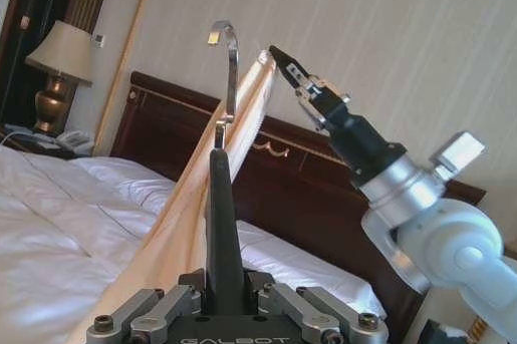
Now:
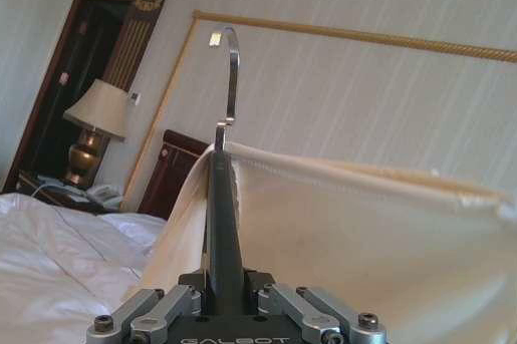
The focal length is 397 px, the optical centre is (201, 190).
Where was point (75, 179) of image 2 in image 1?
[44, 126]
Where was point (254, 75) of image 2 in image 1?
[219, 10]
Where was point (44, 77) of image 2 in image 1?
[3, 22]
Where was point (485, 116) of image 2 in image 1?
[442, 43]
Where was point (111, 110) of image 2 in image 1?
[76, 54]
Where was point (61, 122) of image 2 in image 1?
[24, 68]
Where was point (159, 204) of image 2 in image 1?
[129, 146]
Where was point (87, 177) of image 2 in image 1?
[57, 123]
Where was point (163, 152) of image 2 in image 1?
[131, 95]
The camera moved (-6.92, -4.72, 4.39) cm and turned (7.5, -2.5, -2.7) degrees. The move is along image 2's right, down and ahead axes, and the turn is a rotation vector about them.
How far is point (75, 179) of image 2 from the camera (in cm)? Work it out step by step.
Match in image 1: (44, 126)
Lens distortion: small
Without the rotation = (44, 126) rotated by (-7.5, 2.5, 2.7) degrees = (68, 172)
Shift in x = 68 - 75 = -7 px, too small to triangulate
Depth by eye ≈ 269.7 cm
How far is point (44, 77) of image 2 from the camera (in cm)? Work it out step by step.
Match in image 1: (3, 22)
Lens distortion: small
Without the rotation = (3, 22) rotated by (-7.5, 2.5, 2.7) degrees = (39, 75)
Shift in x = 39 - 44 = -5 px, too small to triangulate
Depth by eye ≈ 360.6 cm
